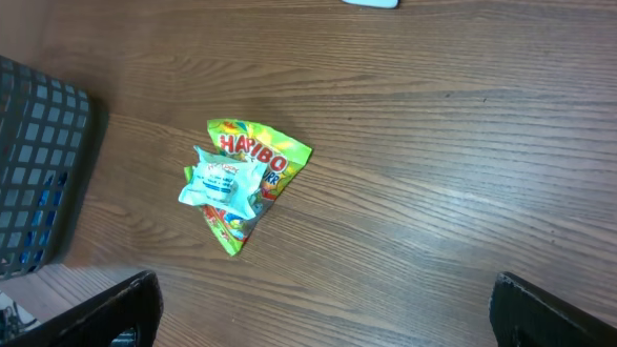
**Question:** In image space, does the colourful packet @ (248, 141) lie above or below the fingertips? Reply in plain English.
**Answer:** In the photo, the colourful packet @ (248, 141) is above the fingertips.

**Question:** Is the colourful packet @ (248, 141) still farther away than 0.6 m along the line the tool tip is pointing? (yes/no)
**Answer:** No

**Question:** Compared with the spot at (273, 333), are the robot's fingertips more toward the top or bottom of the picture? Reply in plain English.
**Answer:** The robot's fingertips are closer to the top edge than the spot at (273, 333).

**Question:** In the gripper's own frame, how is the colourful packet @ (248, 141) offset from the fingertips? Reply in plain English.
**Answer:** It's 0.102 m to the left, 0.089 m down and 0.351 m forward.

